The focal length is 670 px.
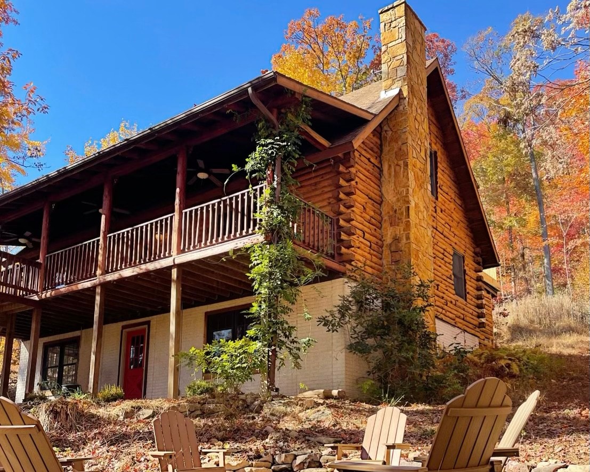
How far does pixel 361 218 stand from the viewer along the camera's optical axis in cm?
1424

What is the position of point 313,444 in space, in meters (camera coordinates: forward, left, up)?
(8.56, -0.23, -2.65)

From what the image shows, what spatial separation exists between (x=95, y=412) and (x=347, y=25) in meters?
24.5

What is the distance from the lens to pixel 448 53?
36.8 meters

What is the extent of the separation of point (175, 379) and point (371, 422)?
20.4 ft

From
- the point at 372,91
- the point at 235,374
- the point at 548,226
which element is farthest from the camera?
the point at 548,226

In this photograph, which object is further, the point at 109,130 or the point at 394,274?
the point at 109,130

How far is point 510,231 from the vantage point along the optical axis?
34.0m

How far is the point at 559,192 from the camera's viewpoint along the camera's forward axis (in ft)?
94.5

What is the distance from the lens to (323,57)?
31.1 meters

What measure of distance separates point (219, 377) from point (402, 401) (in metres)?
3.41

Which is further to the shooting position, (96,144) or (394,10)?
(96,144)

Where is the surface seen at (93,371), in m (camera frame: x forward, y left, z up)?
(13.91, 4.18, -2.81)

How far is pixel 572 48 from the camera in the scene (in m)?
17.0

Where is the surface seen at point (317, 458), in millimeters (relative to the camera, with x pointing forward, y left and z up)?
(7930, -264, -2633)

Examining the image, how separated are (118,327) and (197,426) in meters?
8.74

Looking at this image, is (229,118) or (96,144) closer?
(229,118)

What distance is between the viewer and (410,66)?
52.9 ft

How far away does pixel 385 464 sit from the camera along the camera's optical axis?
19.8 feet

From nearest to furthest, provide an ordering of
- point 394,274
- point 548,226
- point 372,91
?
point 394,274
point 372,91
point 548,226

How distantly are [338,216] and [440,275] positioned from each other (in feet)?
13.5

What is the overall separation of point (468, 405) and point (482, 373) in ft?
32.9

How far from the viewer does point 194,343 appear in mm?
15828
